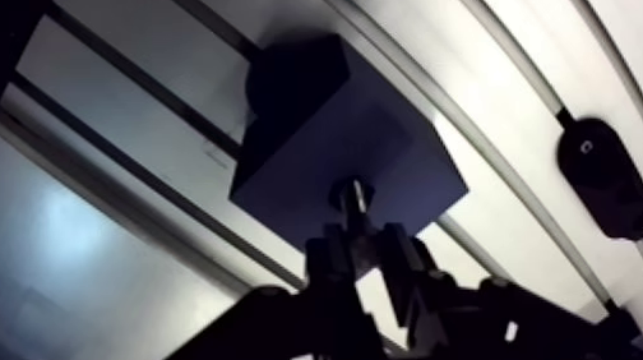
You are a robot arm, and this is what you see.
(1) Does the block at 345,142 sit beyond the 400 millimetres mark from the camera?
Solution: no
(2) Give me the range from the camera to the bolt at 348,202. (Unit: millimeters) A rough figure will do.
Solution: about 195 millimetres
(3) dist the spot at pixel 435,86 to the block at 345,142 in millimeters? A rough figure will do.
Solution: about 95 millimetres
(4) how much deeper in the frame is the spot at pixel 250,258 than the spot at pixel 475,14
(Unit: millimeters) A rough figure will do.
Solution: about 69 millimetres
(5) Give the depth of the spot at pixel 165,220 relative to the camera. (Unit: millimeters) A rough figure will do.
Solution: about 297 millimetres
